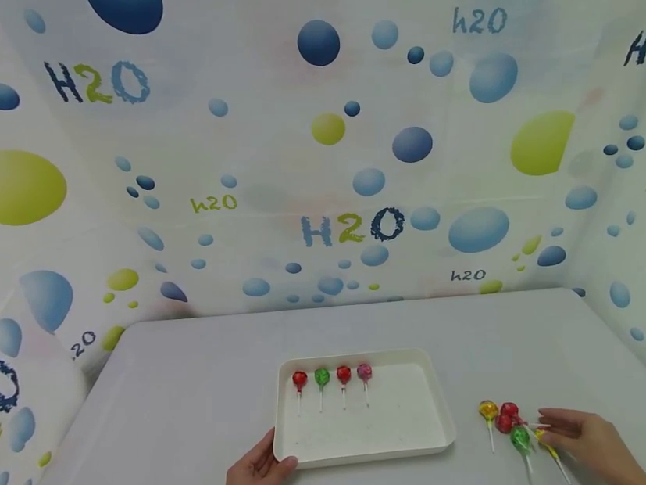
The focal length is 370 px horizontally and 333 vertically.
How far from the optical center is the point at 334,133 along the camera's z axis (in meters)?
0.586

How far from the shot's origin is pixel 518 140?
1.970 ft

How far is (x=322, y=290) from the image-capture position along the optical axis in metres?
0.830

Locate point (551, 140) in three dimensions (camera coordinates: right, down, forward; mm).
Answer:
(387, -191, 601)

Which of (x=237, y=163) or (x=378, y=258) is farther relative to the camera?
(x=378, y=258)

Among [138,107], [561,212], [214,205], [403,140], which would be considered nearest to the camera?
[138,107]

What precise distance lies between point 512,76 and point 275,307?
68.3 cm

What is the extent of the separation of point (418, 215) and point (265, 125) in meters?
0.336

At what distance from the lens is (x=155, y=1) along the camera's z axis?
45.9 centimetres

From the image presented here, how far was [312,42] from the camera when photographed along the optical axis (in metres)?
0.495

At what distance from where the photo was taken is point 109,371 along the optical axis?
29.02 inches

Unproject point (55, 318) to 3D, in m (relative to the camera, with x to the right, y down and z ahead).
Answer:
(-0.453, 0.142, 0.677)

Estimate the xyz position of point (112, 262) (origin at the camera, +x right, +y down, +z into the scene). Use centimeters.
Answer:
(-40.3, 4.1, 75.1)

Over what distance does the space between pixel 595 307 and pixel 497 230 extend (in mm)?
335

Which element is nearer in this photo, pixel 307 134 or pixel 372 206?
pixel 307 134

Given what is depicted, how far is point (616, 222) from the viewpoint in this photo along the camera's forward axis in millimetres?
718

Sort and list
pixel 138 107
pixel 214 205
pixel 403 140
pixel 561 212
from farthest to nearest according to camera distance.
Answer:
pixel 561 212 → pixel 214 205 → pixel 403 140 → pixel 138 107

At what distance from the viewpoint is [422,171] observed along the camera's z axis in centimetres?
64.1

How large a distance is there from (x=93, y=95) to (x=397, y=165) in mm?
462

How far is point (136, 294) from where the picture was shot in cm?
81.8

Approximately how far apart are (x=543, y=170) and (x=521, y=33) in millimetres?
252

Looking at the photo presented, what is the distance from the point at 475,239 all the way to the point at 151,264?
670 millimetres

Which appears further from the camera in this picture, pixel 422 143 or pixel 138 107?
pixel 422 143
